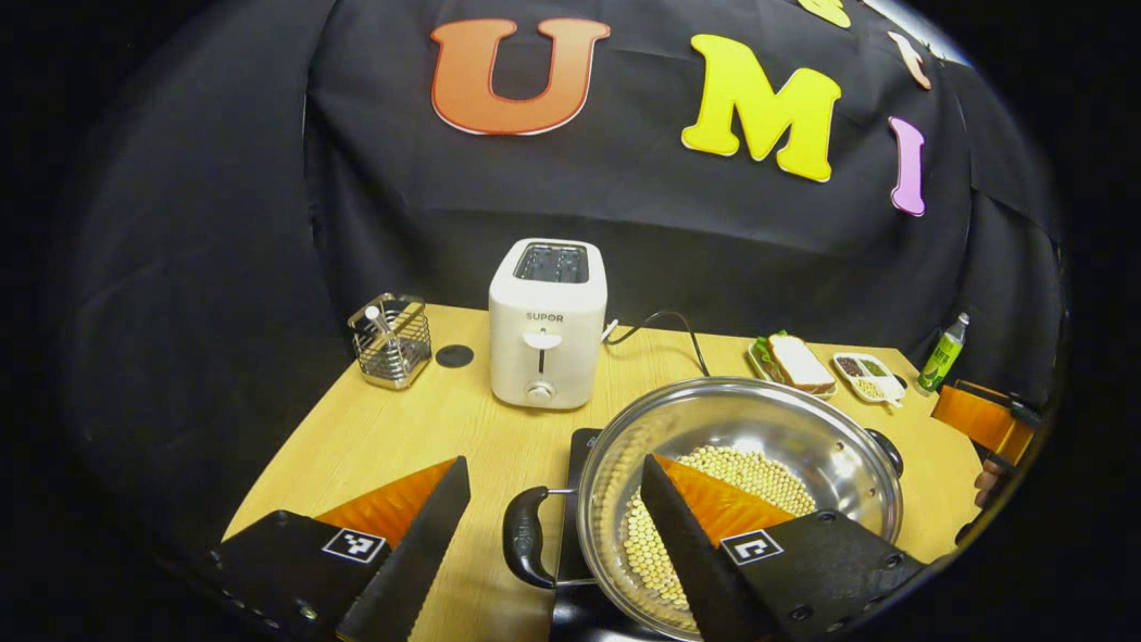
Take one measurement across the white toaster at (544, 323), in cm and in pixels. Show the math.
Physical size ≈ 10.9 cm
Edges: (491, 321), (602, 327)
Size in pixels = √((602 − 491)² + (327 − 321)²) = 111 px
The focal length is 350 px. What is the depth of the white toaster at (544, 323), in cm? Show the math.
Distance = focal length × physical size / size in pixels = 350 × 10.9 / 111 = 34.4 cm
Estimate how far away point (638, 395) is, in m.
0.42
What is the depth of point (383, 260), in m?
0.59
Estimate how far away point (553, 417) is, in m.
0.37
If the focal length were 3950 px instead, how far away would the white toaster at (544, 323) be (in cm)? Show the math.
Distance = focal length × physical size / size in pixels = 3950 × 10.9 / 111 = 387.9 cm
